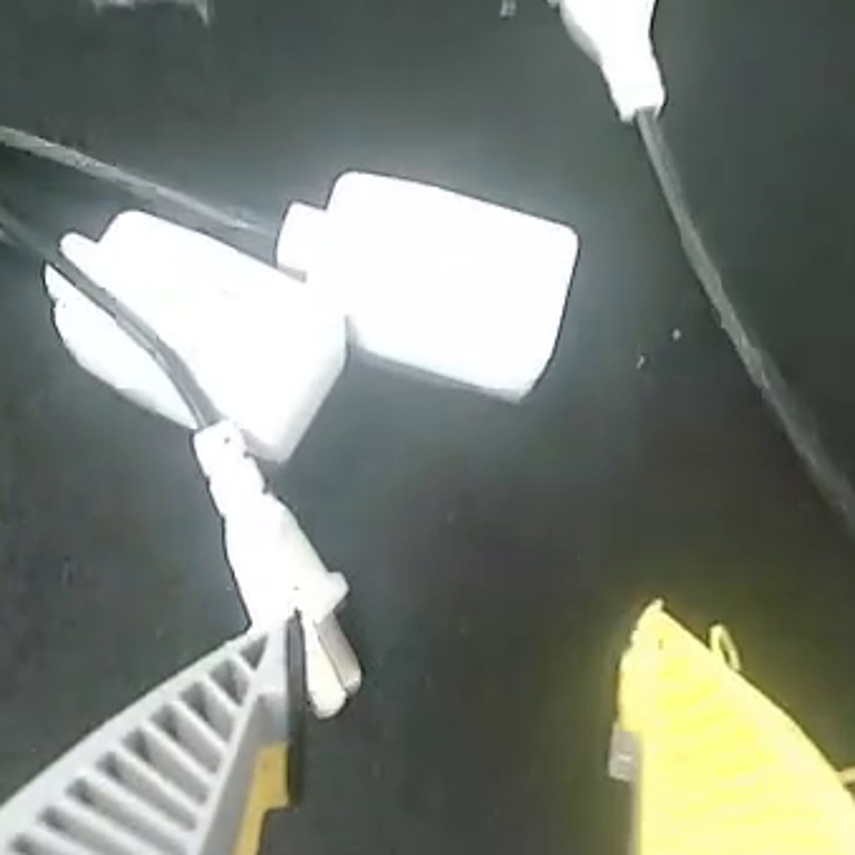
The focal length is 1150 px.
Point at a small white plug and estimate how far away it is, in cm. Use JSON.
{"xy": [278, 573], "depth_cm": 19.3}
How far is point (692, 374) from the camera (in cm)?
23.6
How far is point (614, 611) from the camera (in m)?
0.22
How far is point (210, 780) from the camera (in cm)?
9.8
